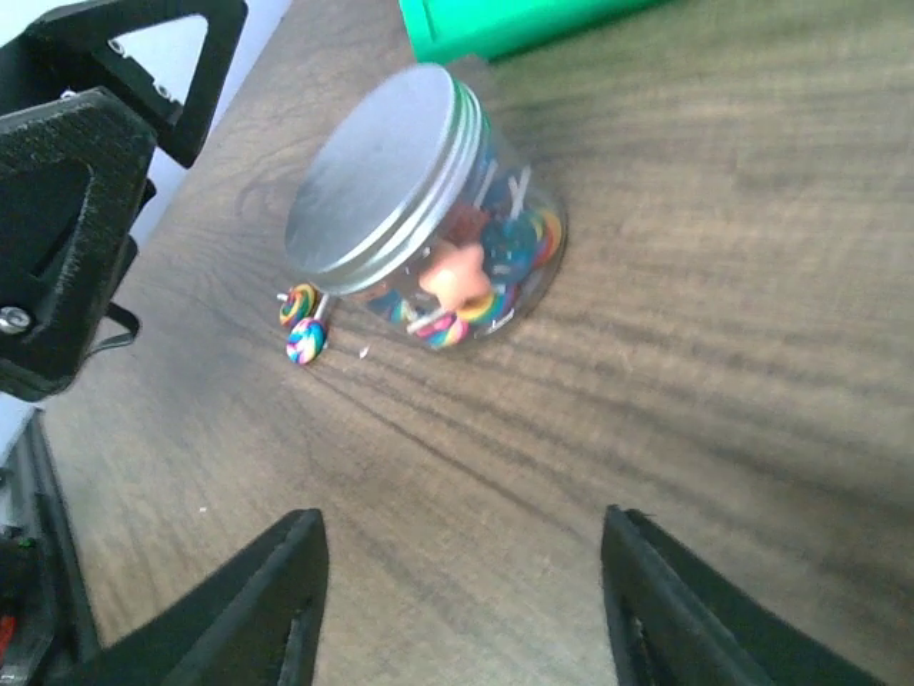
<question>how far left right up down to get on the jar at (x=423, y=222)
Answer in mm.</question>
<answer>12 left, 35 up</answer>
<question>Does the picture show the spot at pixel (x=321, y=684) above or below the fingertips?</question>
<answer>Below.</answer>
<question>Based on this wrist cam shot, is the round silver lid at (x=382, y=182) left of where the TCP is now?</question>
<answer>Yes.</answer>
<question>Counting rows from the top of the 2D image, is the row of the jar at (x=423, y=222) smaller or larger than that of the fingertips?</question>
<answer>Smaller.</answer>
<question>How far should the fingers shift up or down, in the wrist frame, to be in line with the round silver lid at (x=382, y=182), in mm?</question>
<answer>44 up</answer>
